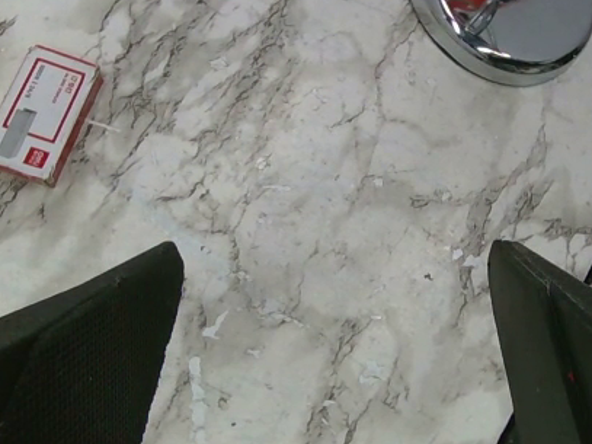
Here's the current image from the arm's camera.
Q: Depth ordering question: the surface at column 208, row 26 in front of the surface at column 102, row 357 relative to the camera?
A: No
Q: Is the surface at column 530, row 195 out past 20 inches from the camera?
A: No
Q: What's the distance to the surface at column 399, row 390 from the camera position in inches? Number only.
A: 13.1
